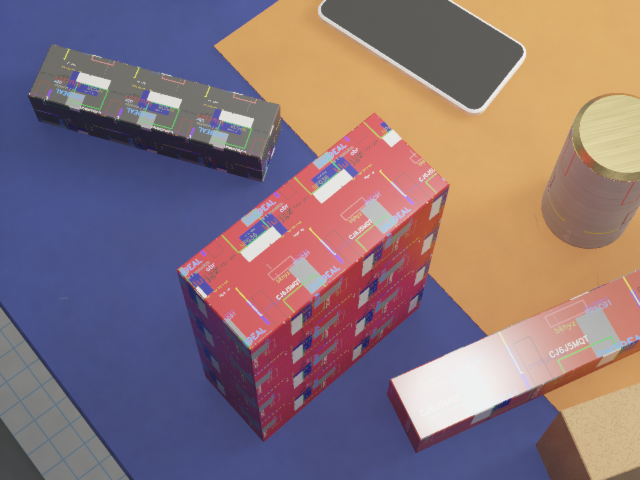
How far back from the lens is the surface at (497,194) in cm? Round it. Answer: ~91 centimetres
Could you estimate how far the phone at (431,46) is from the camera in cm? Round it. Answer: ~95 centimetres
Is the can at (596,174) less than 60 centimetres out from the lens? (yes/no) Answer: no
